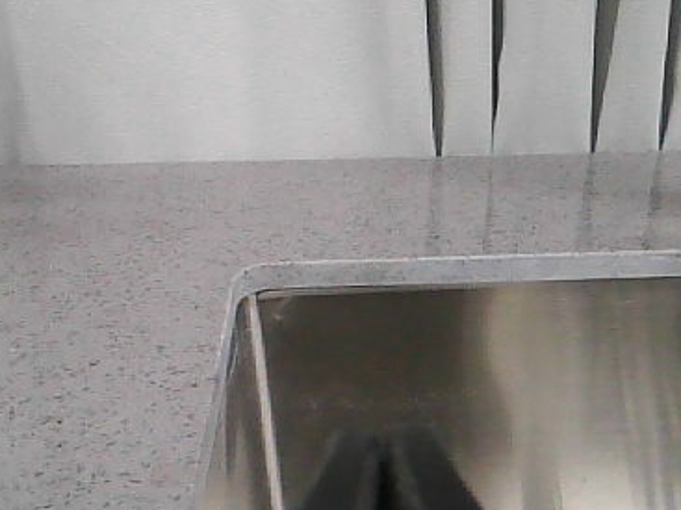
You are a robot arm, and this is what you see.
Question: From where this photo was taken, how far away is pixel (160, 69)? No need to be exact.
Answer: around 24 inches

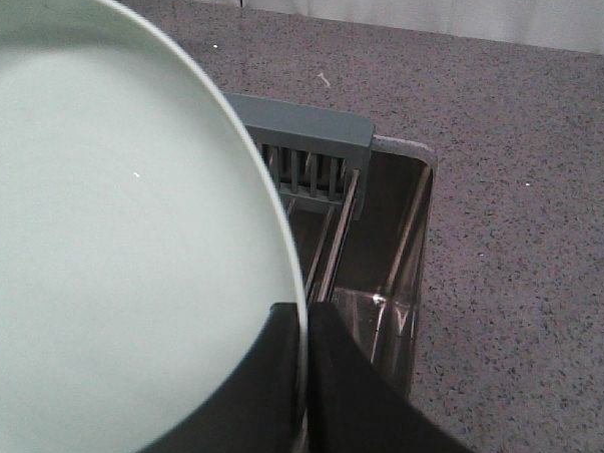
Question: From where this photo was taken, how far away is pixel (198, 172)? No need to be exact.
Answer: around 6 inches

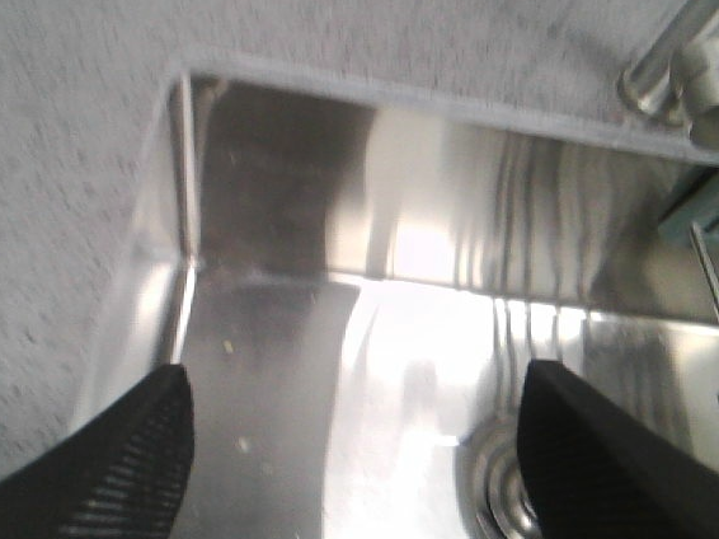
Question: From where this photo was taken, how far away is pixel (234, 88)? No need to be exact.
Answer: around 14 inches

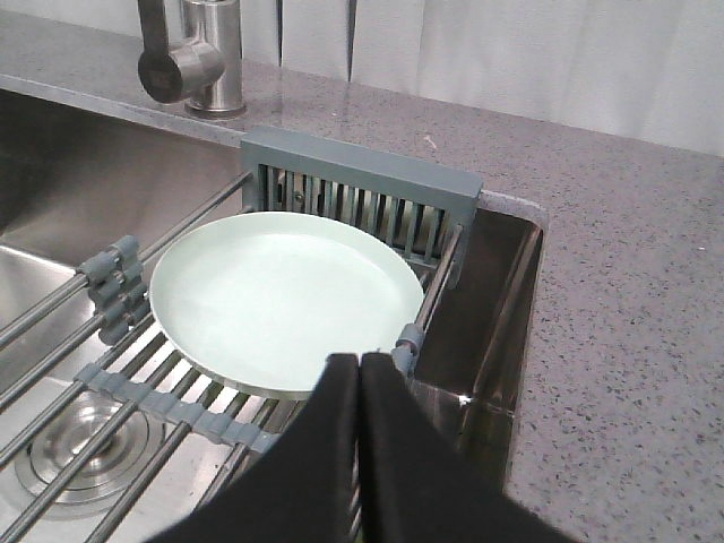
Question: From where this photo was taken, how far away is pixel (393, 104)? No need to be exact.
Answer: around 22 inches

